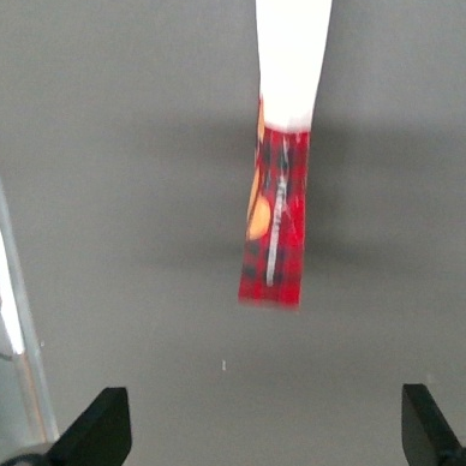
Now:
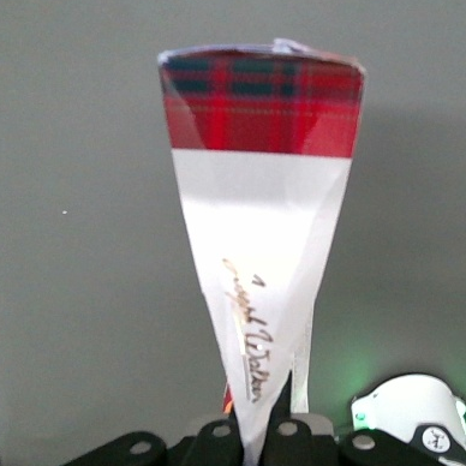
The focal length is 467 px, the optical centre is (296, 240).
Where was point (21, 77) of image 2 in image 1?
[203, 213]
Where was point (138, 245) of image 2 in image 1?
[308, 404]
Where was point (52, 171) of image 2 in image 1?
[219, 318]
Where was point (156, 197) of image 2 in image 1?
[342, 352]
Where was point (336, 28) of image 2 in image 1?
out of view
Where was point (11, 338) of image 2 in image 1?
out of view
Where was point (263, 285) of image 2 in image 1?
moved
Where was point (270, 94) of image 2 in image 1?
moved
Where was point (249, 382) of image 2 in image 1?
moved
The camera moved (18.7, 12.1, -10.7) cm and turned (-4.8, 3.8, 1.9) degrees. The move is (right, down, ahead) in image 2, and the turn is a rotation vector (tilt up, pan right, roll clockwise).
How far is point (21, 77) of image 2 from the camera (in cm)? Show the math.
Same point in image 1: (203, 213)
Lens distortion: small
Without the rotation = (203, 213) rotated by (4.8, -3.8, -1.9) degrees = (168, 176)
Parallax in x = 168 − 21 = 147 px
Pixels from centre = 168 − 296 = -128 px
Depth = (focal length × move right − pixels from centre × move ahead) / parallax = (467 × 18.7 − (-128) × (-10.7)) / 147 = (8732.9 − 1369.6) / 147 = 7363.3 / 147 = 50.1 cm
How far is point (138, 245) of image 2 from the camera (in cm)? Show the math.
Same point in image 1: (308, 404)
Lens distortion: small
Without the rotation = (308, 404) rotated by (4.8, -3.8, -1.9) degrees = (282, 361)
Parallax in x = 282 − 138 = 144 px
Pixels from centre = 282 − 296 = -14 px
Depth = (focal length × move right − pixels from centre × move ahead) / parallax = (467 × 18.7 − (-14) × (-10.7)) / 144 = (8732.9 − 149.8) / 144 = 8583.1 / 144 = 59.6 cm
